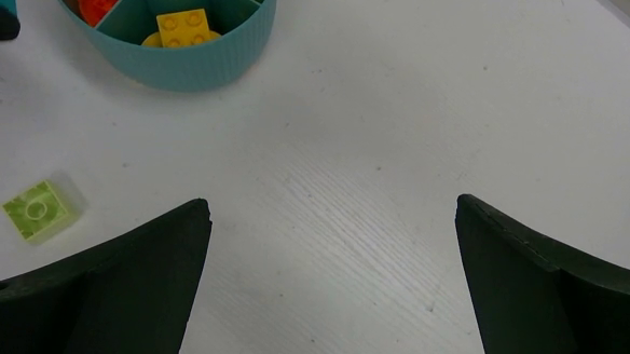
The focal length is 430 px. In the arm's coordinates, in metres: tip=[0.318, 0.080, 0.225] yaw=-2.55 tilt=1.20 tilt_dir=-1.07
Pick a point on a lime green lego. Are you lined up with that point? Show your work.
Lime green lego: pixel (37, 213)
Spot straight below the gripper: (286, 256)
Gap right in the picture ~ -0.174 m
Gap up in the picture ~ 0.024 m
Picture right, in the arm's axes = (cos(yaw), sin(yaw)) = (cos(-2.55), sin(-2.55)) = (-0.830, -0.558)
Picture up, in the arm's axes = (-sin(yaw), cos(yaw)) = (0.558, -0.830)
Move = gap right * picture right + gap up * picture up = -0.174 * (-0.830, -0.558) + 0.024 * (0.558, -0.830) = (0.158, 0.077) m
Target = tip + move = (0.318, 0.080) + (0.158, 0.077) = (0.476, 0.157) m
Length of the move = sqrt(0.158**2 + 0.077**2) = 0.176 m
Lined up (within 0.02 m)? 0.176 >= 0.02, so no
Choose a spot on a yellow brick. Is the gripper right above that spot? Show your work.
Yellow brick: pixel (183, 29)
Spot straight below the gripper: (286, 256)
Gap right in the picture ~ -0.081 m
Gap up in the picture ~ 0.140 m
Picture right, in the arm's axes = (cos(yaw), sin(yaw)) = (cos(-2.55), sin(-2.55)) = (-0.830, -0.558)
Picture up, in the arm's axes = (-sin(yaw), cos(yaw)) = (0.558, -0.830)
Move = gap right * picture right + gap up * picture up = -0.081 * (-0.830, -0.558) + 0.140 * (0.558, -0.830) = (0.145, -0.071) m
Target = tip + move = (0.318, 0.080) + (0.145, -0.071) = (0.463, 0.009) m
Length of the move = sqrt(0.145**2 + (-0.071)**2) = 0.161 m
Lined up (within 0.02 m)? 0.161 >= 0.02, so no
